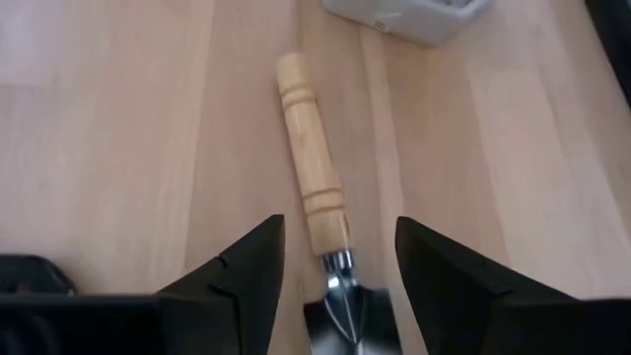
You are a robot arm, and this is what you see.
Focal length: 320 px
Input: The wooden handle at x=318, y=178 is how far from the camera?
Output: 13.5 cm from the camera.
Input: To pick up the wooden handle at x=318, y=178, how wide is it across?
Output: 1.6 cm or so.
